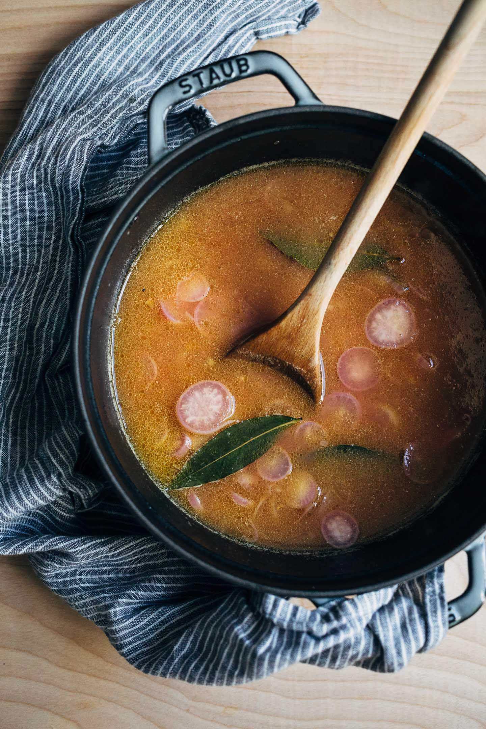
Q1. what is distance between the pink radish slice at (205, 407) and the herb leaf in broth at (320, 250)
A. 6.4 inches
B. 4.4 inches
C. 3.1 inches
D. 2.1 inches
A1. B

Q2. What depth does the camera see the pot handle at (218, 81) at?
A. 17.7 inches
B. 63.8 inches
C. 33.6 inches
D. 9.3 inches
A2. A

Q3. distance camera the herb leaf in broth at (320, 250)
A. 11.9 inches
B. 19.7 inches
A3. B

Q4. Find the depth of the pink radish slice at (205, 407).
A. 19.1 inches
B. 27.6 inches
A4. A

